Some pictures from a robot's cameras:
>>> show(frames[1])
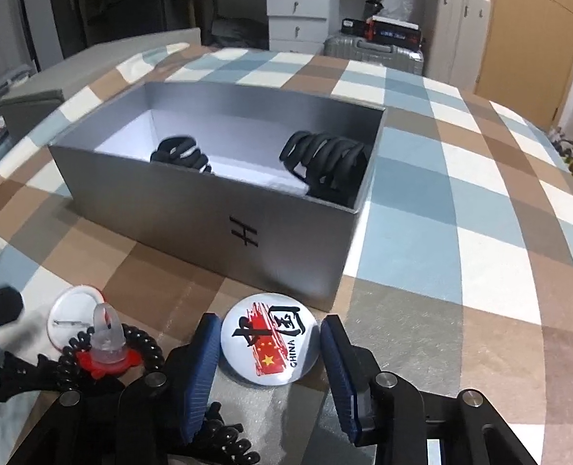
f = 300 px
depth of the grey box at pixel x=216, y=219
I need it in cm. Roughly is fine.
12 cm
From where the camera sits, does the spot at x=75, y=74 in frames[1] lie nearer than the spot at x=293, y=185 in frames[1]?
no
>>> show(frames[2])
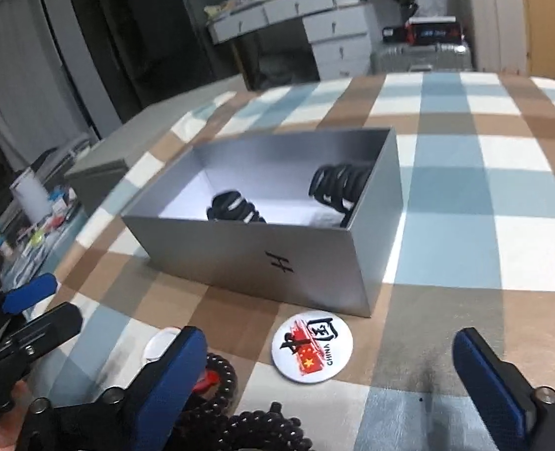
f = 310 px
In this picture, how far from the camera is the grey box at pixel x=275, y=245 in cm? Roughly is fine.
14 cm
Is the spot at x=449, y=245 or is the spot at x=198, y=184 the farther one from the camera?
the spot at x=198, y=184
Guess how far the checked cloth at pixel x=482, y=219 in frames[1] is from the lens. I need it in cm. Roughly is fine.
19 cm
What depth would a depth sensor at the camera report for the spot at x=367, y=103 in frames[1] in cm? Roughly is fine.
31 cm
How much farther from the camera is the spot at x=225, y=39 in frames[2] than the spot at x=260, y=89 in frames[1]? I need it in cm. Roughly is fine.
149 cm
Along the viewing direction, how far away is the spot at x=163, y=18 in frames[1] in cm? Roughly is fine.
141 cm
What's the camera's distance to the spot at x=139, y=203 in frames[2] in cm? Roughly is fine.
23 cm
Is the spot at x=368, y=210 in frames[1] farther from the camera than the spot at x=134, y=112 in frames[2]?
no
